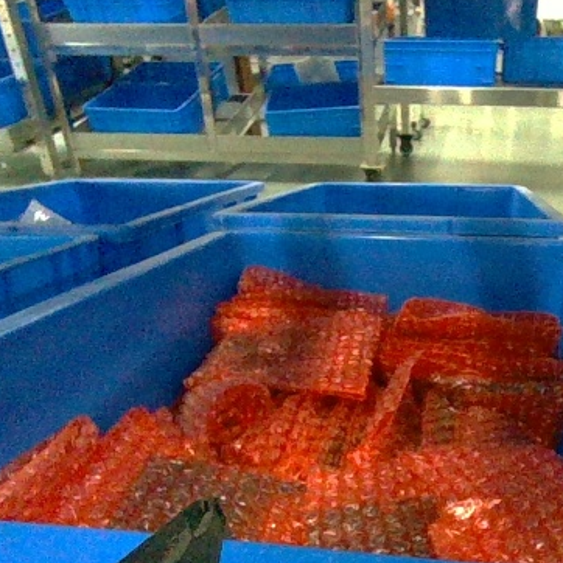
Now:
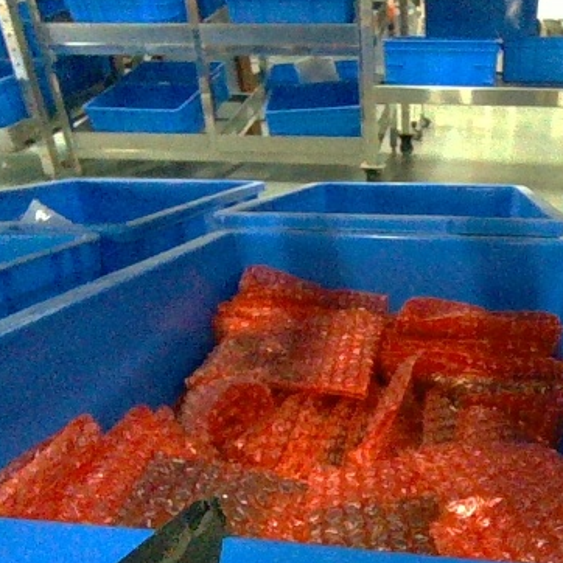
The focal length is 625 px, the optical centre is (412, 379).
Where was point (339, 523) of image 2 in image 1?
[338, 525]
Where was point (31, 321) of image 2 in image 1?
[30, 322]
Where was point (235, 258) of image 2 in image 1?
[234, 259]
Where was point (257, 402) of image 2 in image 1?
[255, 402]
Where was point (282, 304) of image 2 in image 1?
[280, 304]
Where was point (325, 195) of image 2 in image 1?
[325, 195]
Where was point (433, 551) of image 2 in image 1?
[431, 553]
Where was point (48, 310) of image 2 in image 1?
[46, 311]
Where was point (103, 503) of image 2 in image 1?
[101, 504]
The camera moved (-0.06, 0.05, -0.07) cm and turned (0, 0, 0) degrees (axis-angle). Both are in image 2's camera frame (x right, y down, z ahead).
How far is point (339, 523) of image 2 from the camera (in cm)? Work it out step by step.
In image 1: (338, 525)
Lens distortion: small
Corrected for the turn = (338, 525) rotated by (0, 0, 0) degrees = (338, 525)
Parallax in y = 525 - 523 = 2 px, too small to triangulate
Depth ~ 29.1 cm
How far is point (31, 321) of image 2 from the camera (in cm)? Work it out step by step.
In image 1: (30, 322)
Lens distortion: small
Corrected for the turn = (30, 322) rotated by (0, 0, 0) degrees = (30, 322)
Parallax in x = 30 - 31 = -1 px, too small to triangulate
Depth ~ 32.7 cm
